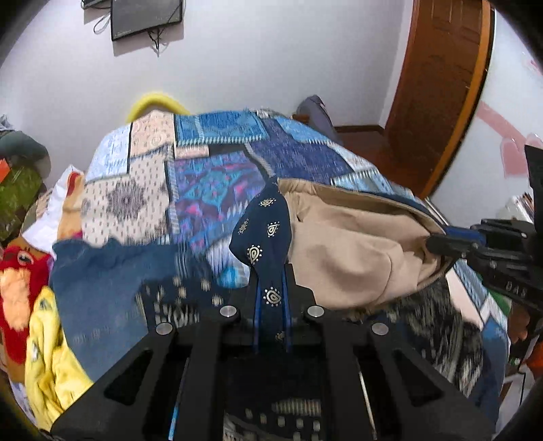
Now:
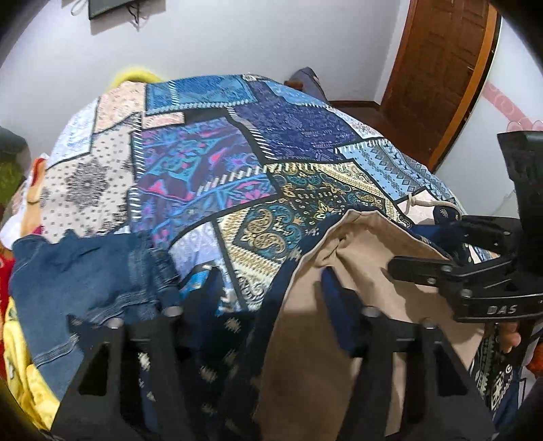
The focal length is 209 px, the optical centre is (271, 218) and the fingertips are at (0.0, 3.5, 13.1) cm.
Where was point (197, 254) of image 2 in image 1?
[228, 259]
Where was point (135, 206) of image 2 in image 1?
[174, 223]
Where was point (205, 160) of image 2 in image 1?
[231, 191]
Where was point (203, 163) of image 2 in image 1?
[229, 193]
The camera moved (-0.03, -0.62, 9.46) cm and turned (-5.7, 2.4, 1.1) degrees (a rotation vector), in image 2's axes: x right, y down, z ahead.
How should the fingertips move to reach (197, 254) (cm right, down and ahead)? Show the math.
Match in image 1: (228, 259)
Lens distortion: too large to triangulate
Depth ~ 18.5 cm
Right of the camera ~ -6.9 cm
Down from the camera ~ 3.4 cm
Offset = (right, down, depth) - fingertips = (-6.9, 3.4, 18.5) - (0.0, 3.5, 13.1) = (-6.9, -0.1, 5.4) cm
Would closing now pinch that exact spot? no
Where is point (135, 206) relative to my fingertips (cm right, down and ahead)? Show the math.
Match in image 1: (174, 223)
Lens distortion: too large to triangulate
Depth ~ 24.5 cm
Right of the camera ~ -19.0 cm
Down from the camera ~ -1.7 cm
Offset = (right, down, depth) - fingertips = (-19.0, -1.7, 24.5) - (0.0, 3.5, 13.1) = (-19.0, -5.2, 11.4) cm
Would closing now pinch that exact spot? no
